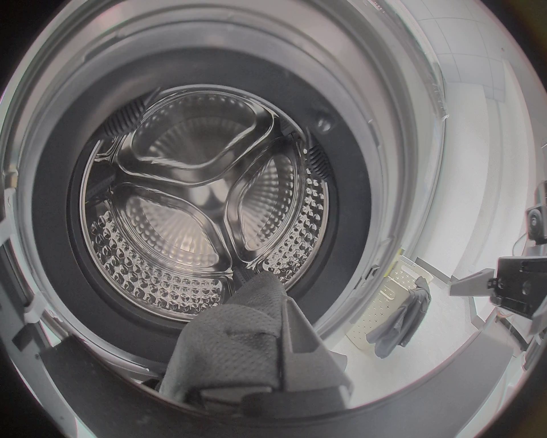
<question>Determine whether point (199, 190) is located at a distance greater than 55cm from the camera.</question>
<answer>no</answer>
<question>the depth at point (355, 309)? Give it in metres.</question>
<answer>approximately 0.210m</answer>
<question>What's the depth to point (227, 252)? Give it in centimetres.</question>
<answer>approximately 42.5cm</answer>
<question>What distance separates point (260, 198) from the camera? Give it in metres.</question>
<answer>approximately 0.410m</answer>
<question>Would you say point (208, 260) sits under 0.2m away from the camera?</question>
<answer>no</answer>
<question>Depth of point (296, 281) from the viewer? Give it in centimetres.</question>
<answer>approximately 23.4cm</answer>
